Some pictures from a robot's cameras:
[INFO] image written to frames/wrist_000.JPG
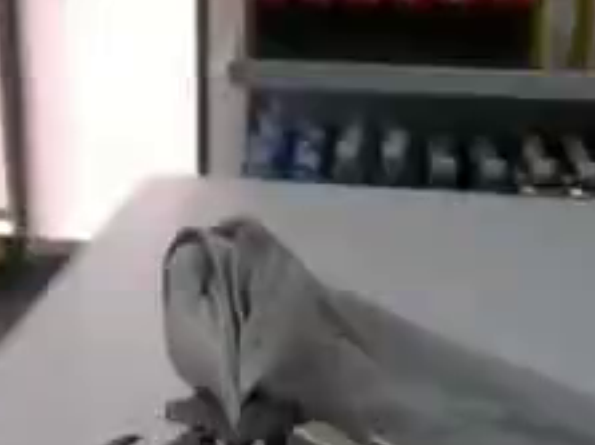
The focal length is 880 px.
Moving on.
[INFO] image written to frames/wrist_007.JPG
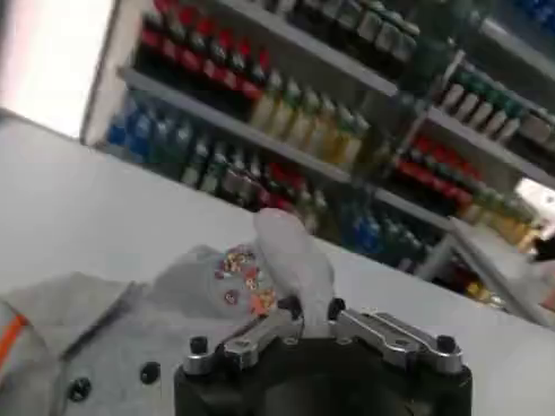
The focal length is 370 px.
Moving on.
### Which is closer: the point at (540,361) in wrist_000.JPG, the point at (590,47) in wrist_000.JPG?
The closer one is the point at (540,361) in wrist_000.JPG.

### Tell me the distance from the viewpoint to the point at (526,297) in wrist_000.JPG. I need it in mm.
Close to 485 mm.

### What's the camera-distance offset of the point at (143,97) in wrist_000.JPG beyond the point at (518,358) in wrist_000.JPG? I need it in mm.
About 1646 mm.

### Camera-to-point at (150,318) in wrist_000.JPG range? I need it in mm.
Estimated at 445 mm.

